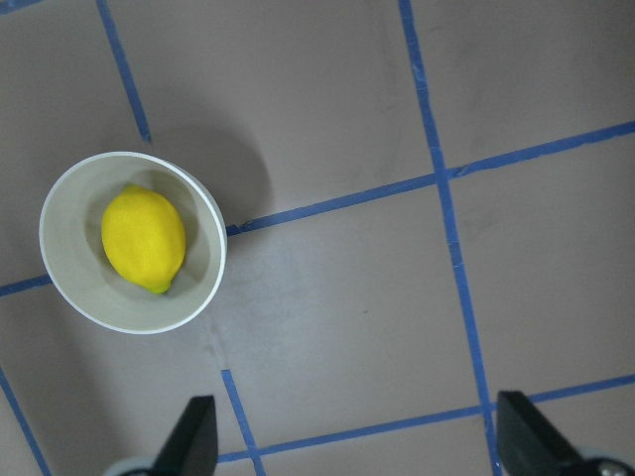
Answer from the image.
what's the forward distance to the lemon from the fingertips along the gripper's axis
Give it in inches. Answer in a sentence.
That'd be 8.6 inches.
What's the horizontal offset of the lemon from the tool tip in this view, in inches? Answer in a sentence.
I'd say 6.1 inches left.
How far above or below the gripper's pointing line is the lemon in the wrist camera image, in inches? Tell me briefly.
1.7 inches up in the tool frame.
